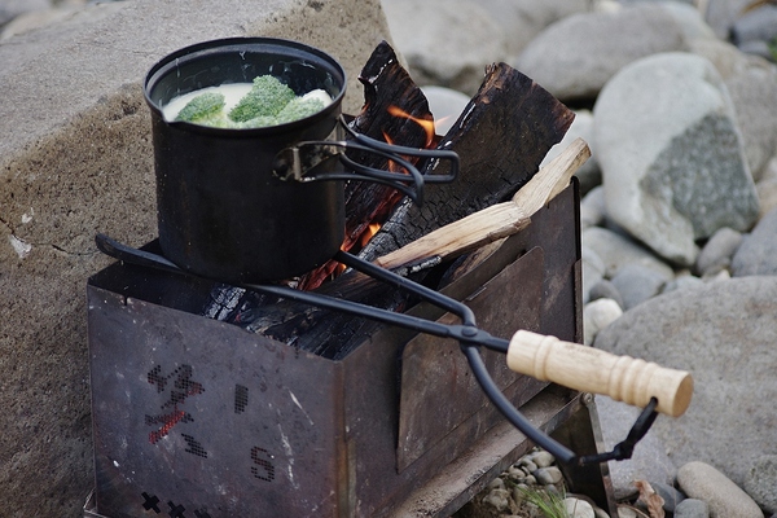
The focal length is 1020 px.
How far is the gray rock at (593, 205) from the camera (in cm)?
511.3
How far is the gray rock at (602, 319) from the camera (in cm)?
415.2
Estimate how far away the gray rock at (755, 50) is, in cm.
721.5
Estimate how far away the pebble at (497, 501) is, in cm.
315.0
